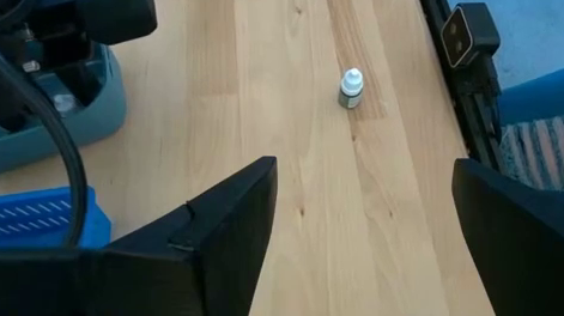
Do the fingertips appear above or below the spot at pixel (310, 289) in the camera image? Above
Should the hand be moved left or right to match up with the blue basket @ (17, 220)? Left
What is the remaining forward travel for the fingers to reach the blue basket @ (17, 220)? 0.126 m
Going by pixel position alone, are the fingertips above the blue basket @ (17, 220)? Yes
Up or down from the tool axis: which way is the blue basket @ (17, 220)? Down
